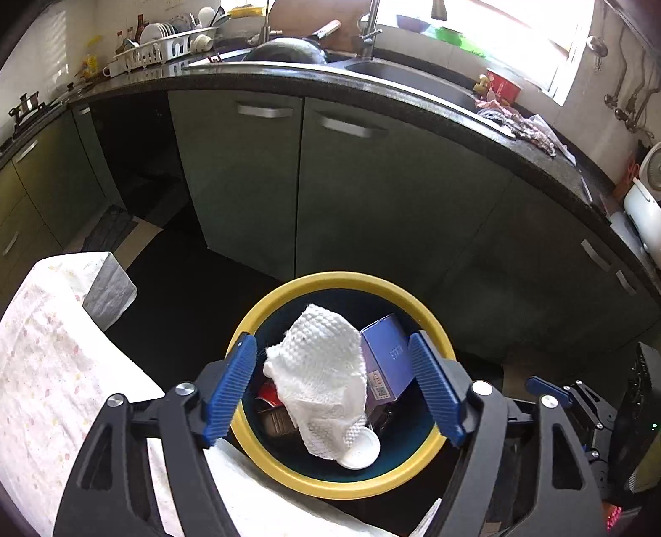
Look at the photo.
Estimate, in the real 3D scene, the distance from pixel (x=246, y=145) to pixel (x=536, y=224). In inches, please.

A straight line from pixel (x=246, y=145) to pixel (x=536, y=224) would be 25.9 inches long.

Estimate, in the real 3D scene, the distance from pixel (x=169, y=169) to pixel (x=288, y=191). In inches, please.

A straight line from pixel (x=169, y=169) to pixel (x=288, y=191) would be 18.2 inches long.

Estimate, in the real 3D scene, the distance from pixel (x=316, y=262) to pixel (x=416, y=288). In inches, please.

A straight line from pixel (x=316, y=262) to pixel (x=416, y=288) would be 12.0 inches long.

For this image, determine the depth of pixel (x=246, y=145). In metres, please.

The depth of pixel (x=246, y=145) is 0.532 metres.

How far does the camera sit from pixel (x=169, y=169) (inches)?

From the lens, pixel (x=169, y=169) is about 27.2 inches away.

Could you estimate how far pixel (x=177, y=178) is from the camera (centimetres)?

From the viewpoint of this photo, pixel (x=177, y=178) is 71.0 centimetres away.

